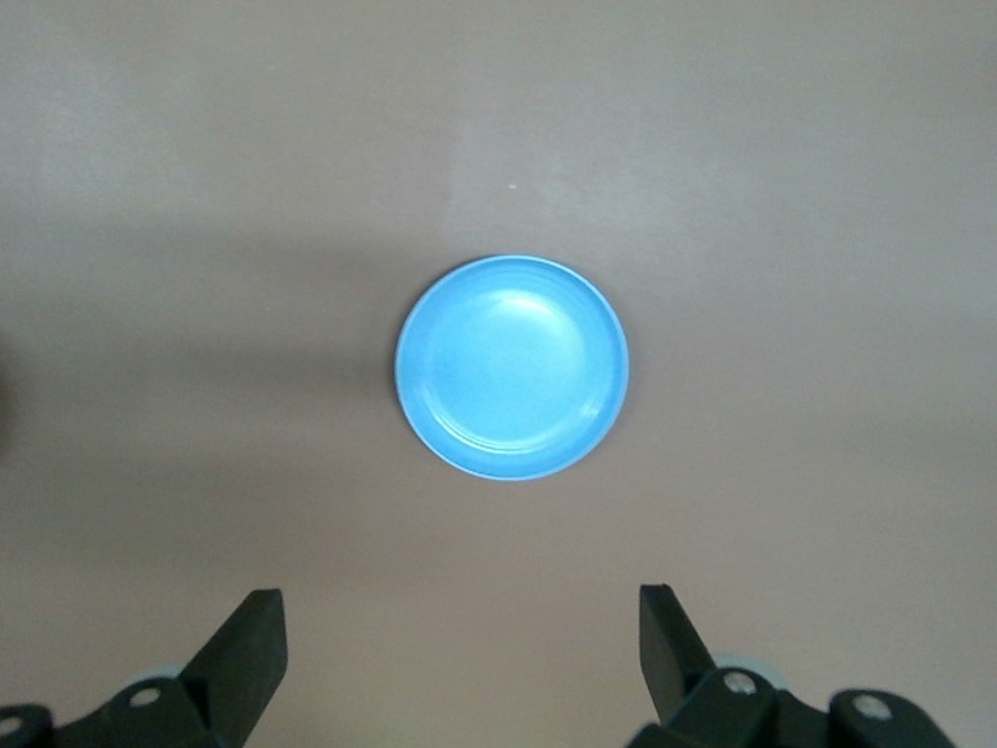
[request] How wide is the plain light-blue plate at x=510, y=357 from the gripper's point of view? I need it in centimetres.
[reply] ~20.1 centimetres.
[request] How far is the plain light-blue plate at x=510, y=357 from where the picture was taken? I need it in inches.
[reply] ~20.9 inches.
